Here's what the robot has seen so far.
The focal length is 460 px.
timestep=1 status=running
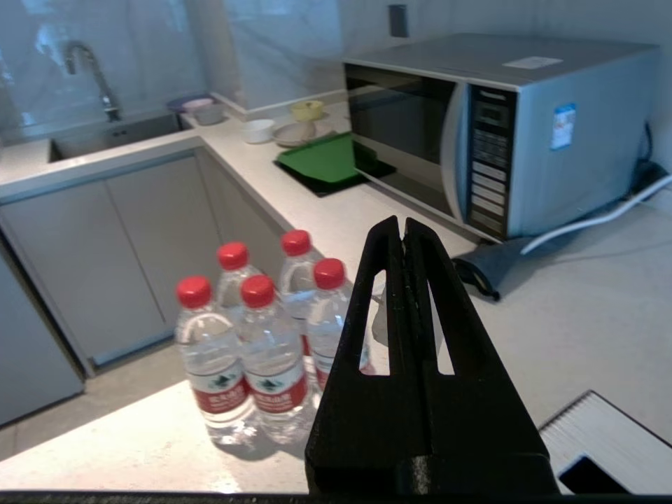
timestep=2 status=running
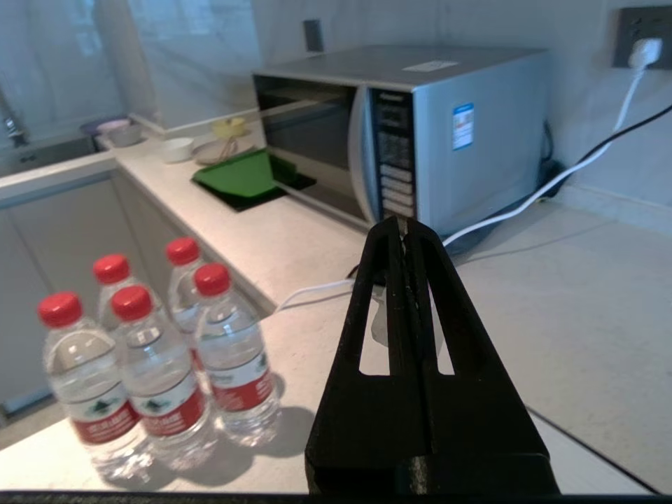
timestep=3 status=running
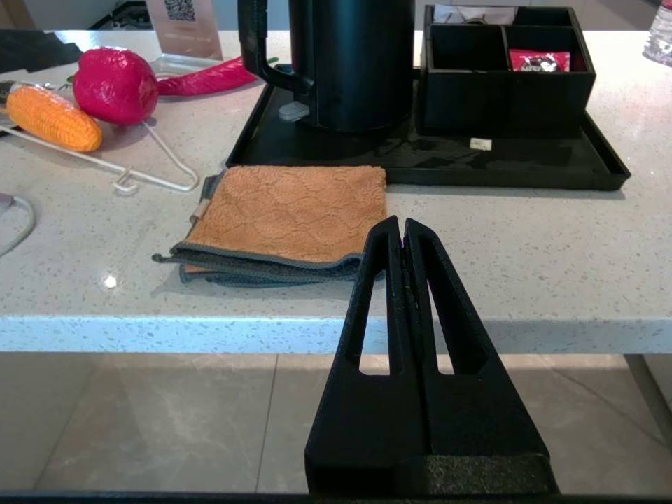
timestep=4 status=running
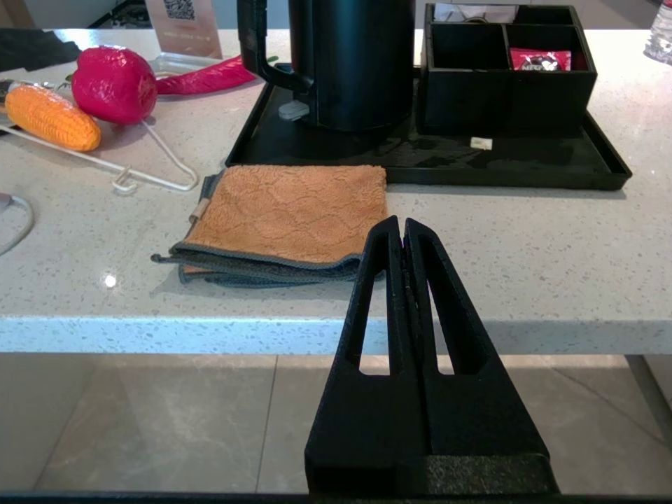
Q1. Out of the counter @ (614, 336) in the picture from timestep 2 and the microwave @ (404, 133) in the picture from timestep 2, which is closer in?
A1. counter

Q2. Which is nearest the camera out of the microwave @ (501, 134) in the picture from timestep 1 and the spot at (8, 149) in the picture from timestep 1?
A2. microwave @ (501, 134) in the picture from timestep 1

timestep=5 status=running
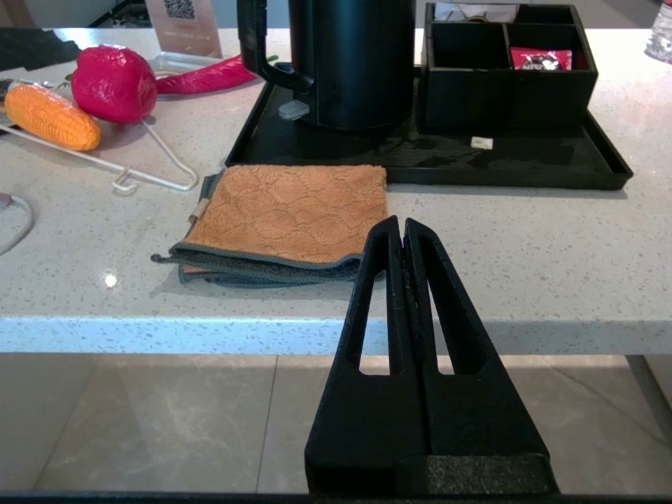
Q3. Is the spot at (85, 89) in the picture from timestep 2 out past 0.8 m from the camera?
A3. yes

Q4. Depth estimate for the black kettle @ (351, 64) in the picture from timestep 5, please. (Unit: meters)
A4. 0.43

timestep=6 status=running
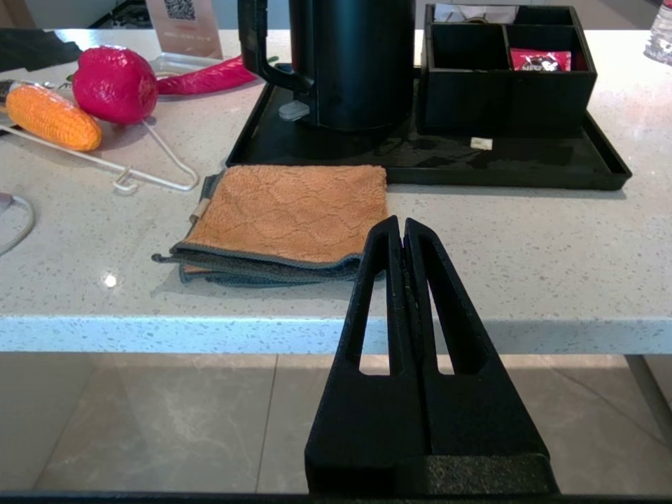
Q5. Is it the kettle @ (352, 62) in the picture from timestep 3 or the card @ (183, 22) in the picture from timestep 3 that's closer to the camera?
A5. kettle

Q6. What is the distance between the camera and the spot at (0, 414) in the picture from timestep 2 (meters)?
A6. 1.41

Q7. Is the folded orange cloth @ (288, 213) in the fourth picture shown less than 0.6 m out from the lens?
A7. yes

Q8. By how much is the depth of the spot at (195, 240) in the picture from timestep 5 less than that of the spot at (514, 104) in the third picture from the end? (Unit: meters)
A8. 0.14

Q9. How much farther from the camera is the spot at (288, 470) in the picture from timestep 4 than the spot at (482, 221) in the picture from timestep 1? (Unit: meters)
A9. 0.36

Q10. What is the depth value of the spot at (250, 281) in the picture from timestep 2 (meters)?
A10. 0.75

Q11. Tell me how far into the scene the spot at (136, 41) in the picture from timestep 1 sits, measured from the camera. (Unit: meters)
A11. 1.69

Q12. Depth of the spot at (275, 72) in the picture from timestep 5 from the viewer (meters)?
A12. 0.43

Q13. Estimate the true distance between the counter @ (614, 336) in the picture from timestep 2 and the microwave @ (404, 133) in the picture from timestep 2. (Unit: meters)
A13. 0.38

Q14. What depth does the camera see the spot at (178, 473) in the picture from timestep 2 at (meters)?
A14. 0.47

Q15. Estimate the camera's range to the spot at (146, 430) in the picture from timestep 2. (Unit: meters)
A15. 0.44

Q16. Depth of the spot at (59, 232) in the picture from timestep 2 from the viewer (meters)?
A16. 1.36

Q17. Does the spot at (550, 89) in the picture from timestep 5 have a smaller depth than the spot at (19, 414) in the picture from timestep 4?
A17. yes

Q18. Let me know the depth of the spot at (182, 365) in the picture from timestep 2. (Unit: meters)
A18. 0.42

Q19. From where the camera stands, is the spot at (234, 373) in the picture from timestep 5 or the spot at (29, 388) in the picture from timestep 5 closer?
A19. spot at (29, 388) in the picture from timestep 5

